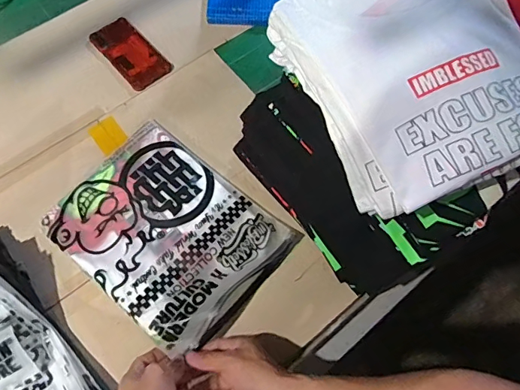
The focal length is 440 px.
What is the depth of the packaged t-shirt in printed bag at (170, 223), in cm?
64.2
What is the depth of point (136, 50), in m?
0.80
